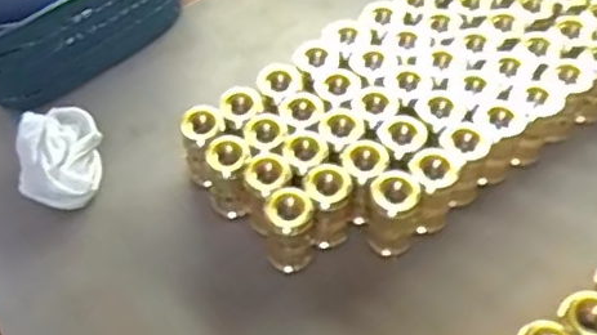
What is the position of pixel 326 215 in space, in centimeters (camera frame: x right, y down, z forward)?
(1.9, 3.2, 51.3)

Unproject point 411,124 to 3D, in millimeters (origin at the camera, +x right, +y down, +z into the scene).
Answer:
(79, -30, 533)

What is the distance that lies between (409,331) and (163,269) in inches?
6.75

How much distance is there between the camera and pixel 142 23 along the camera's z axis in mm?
634

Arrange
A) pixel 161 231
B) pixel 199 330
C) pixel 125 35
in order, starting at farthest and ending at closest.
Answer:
1. pixel 125 35
2. pixel 161 231
3. pixel 199 330

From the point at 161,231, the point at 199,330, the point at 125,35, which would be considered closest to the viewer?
the point at 199,330

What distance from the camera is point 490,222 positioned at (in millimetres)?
556

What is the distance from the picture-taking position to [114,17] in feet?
1.996

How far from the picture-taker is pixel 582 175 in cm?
57.7

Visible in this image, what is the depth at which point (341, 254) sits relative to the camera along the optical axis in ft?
1.787

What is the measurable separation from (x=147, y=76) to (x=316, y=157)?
19.4 centimetres

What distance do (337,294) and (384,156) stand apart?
100 millimetres

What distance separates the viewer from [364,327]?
0.510m

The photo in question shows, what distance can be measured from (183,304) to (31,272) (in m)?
0.121

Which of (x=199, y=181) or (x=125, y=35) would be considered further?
(x=125, y=35)

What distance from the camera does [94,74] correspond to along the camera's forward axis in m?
0.632

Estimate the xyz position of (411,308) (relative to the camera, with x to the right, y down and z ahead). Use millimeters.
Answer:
(75, 95, 520)

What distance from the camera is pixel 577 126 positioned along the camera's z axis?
1.980 ft

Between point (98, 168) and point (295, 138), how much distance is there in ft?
0.533

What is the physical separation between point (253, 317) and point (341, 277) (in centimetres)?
6.9

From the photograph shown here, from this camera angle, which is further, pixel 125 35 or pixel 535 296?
pixel 125 35

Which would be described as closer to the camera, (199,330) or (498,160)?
(199,330)

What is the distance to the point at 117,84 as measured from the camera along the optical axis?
63.0cm
